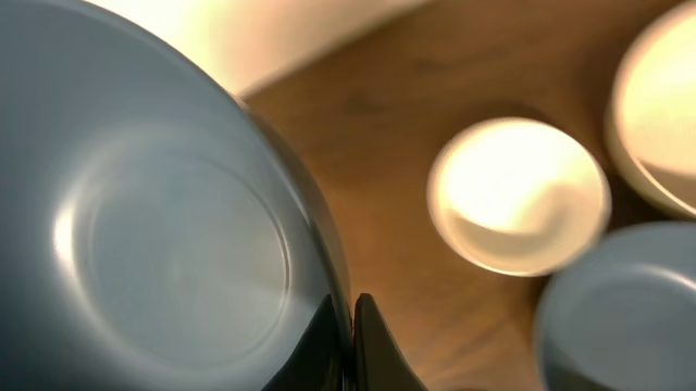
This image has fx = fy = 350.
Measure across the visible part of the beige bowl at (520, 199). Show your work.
Real size ≈ 12.9 cm
Edges: (458, 255), (573, 140)
Apparent size = √((573 − 458)² + (255 − 140)²) = 163 px
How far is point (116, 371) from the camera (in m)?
0.145
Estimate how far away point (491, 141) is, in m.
0.310
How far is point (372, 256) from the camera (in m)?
0.339
